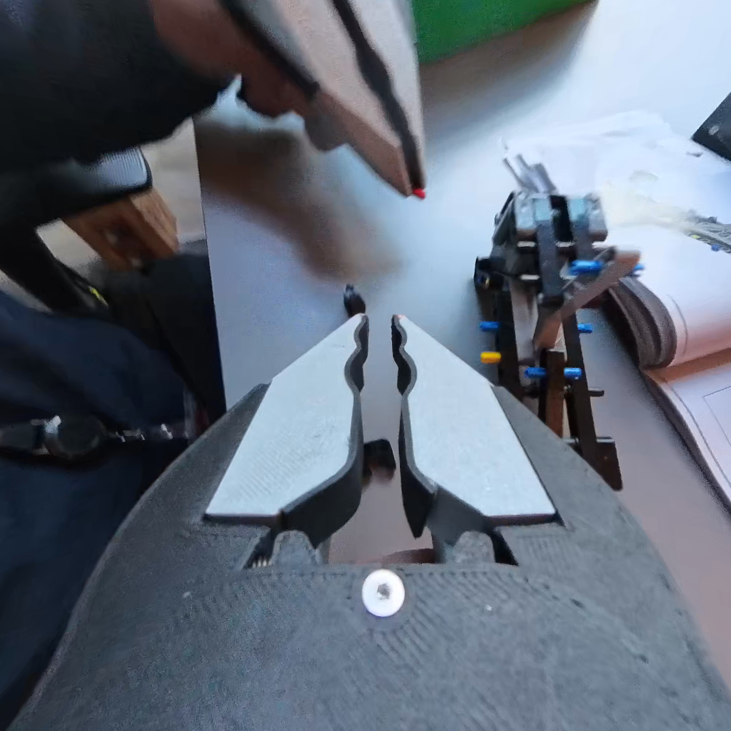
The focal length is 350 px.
Could you figure out which of the red pin located at (418, 193) and the model located at (554, 282) is farther away?
A) the red pin
B) the model
Answer: A)
Could you figure out which of pixel (589, 283) and pixel (377, 61) is farther away?
A) pixel (589, 283)
B) pixel (377, 61)
Answer: B)
Could you figure out which of pixel (326, 560) and pixel (626, 343) is farther away?
A) pixel (626, 343)
B) pixel (326, 560)
Answer: A)
